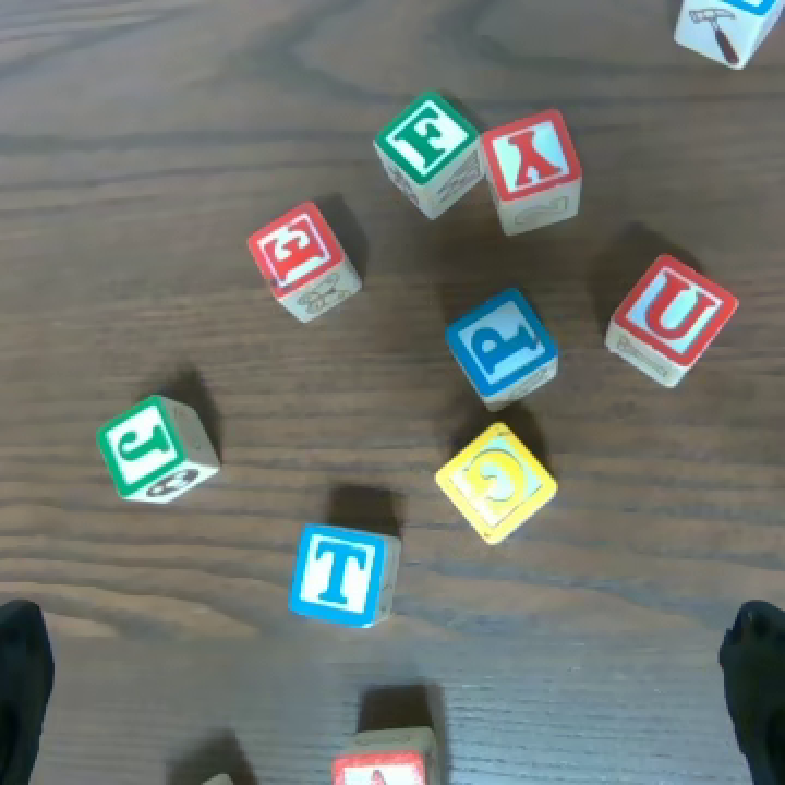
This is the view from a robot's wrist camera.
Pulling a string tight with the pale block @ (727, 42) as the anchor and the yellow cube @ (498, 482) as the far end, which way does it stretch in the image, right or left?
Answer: left
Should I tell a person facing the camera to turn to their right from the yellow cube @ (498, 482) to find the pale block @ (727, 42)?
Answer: no
